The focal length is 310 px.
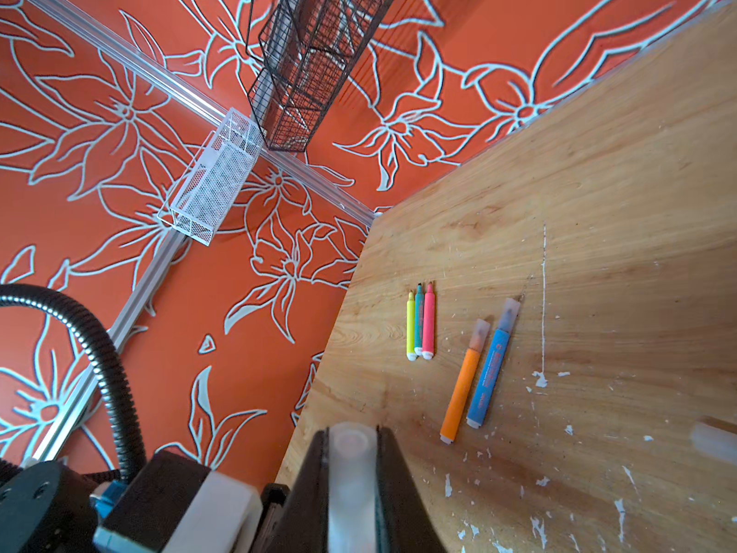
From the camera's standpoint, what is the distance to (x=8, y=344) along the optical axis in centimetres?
54.1

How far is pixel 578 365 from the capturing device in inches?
10.94

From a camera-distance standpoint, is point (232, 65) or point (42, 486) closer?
point (42, 486)

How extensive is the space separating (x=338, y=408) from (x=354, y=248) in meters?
0.452

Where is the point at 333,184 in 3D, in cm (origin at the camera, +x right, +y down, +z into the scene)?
(-10.3, -24.7, 87.5)

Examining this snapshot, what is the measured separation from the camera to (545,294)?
33.3 cm

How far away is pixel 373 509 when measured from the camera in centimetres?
8.4

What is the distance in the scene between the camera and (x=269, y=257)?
794 millimetres

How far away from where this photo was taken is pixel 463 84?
502mm

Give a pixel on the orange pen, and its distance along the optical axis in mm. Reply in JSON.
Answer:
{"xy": [462, 383], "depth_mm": 357}

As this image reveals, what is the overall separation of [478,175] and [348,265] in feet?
1.510

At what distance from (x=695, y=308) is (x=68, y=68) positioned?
1074 mm

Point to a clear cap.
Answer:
(353, 478)

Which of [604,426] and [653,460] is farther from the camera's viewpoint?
[604,426]

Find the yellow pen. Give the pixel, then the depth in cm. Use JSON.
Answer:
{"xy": [410, 330], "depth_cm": 48.5}

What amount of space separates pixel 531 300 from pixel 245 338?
629 millimetres

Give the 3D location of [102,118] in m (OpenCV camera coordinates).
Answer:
(-0.596, -0.331, 0.653)

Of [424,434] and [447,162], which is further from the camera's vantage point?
[447,162]

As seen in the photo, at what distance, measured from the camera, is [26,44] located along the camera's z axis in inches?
23.76

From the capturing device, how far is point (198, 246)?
71.4 cm
